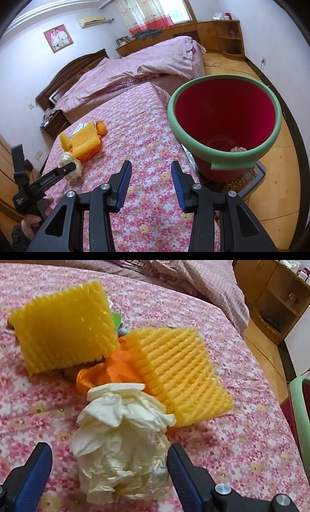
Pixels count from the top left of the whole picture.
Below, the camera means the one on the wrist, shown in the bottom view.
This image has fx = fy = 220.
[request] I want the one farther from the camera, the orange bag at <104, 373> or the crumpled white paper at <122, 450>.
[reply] The orange bag
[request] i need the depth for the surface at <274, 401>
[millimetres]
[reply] 275 mm
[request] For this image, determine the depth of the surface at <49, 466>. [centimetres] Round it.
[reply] 10 cm
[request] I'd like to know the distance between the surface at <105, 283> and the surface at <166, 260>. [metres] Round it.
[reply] 0.46 m
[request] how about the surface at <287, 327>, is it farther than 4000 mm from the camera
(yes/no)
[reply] No
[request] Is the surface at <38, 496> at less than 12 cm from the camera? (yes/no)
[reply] Yes
